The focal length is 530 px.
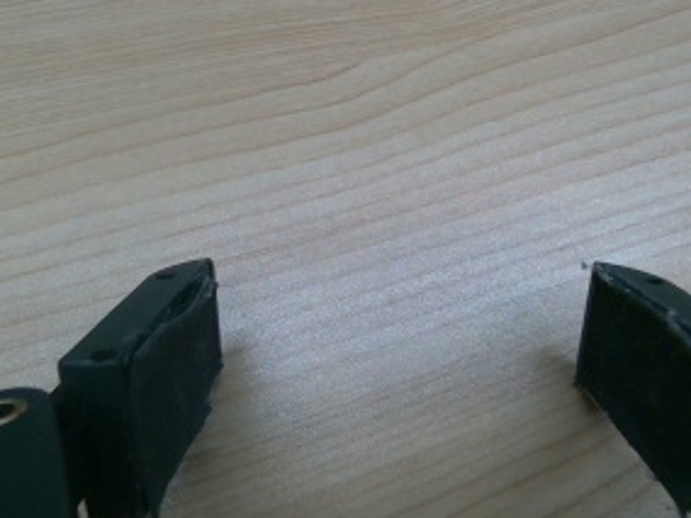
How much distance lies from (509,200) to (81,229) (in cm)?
10.2

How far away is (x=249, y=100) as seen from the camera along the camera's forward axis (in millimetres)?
144

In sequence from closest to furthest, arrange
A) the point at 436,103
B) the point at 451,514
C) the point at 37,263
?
1. the point at 451,514
2. the point at 37,263
3. the point at 436,103

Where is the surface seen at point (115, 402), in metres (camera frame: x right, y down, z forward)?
(-0.027, 0.017, 0.063)

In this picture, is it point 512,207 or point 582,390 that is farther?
point 512,207

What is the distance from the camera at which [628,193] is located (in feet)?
0.425

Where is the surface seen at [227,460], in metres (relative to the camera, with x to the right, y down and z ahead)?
(-0.022, 0.038, 0.100)

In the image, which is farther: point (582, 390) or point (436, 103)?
point (436, 103)

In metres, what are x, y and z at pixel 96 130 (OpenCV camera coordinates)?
(-0.065, -0.034, 0.139)

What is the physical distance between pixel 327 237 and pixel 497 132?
55 millimetres

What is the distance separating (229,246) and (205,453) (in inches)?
1.79

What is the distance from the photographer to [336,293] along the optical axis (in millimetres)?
117

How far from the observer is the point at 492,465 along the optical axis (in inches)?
3.92

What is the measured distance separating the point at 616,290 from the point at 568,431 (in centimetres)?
3.6

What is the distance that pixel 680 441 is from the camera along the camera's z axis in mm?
69

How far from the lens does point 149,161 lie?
134 mm

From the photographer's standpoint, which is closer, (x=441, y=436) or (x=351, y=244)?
(x=441, y=436)

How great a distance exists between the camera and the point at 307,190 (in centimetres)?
13.0

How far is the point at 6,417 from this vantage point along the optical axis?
6.1 centimetres

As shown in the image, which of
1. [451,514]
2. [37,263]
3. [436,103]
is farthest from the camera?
[436,103]

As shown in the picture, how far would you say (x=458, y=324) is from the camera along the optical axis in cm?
11.3

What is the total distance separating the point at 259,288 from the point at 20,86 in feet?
0.308

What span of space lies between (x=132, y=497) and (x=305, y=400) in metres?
0.043
